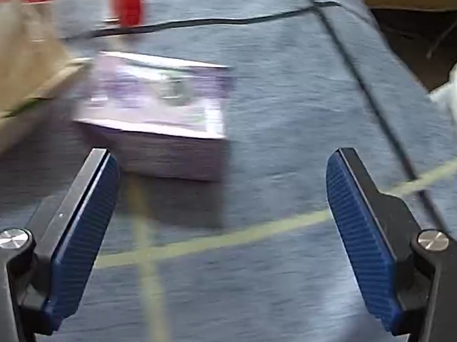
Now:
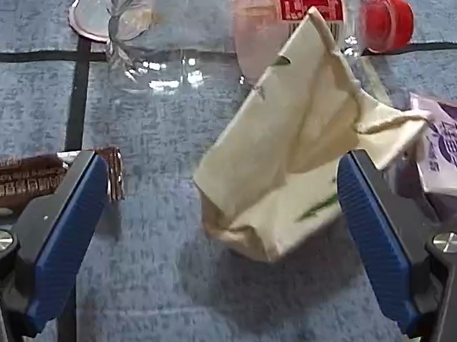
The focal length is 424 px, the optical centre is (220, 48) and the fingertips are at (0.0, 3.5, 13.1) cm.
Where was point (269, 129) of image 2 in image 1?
out of view
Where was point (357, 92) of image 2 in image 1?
[41, 50]
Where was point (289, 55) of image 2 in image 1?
out of view
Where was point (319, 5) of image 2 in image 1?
out of view
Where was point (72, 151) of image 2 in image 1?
out of view
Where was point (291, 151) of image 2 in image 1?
out of view
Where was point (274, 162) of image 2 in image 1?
out of view
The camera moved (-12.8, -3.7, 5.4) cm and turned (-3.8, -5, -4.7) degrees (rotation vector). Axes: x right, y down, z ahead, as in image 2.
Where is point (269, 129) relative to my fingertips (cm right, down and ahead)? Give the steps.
In image 1: out of view, so can't triangulate
Depth by eye ≈ 14.1 cm
Right of the camera = (x − centre x) × depth / focal length = (269 − 220) × 14.1 / 424 = 1.6 cm
Down from the camera = (y − centre y) × depth / focal length = (129 − 48) × 14.1 / 424 = 2.7 cm
Offset = (right, down, depth) − fingertips = (1.6, 2.7, 14.1) − (0.0, 3.5, 13.1) = (1.6, -0.8, 1.0) cm
Between the fingers? maybe
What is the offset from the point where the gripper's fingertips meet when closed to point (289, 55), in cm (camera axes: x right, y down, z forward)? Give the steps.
In image 1: out of view, so can't triangulate
Depth by eye ≈ 15.3 cm
Right of the camera = (x − centre x) × depth / focal length = (289 − 220) × 15.3 / 424 = 2.5 cm
Down from the camera = (y − centre y) × depth / focal length = (55 − 48) × 15.3 / 424 = 0.3 cm
Offset = (right, down, depth) − fingertips = (2.5, 0.3, 15.3) − (0.0, 3.5, 13.1) = (2.5, -3.2, 2.2) cm
Between the fingers? no
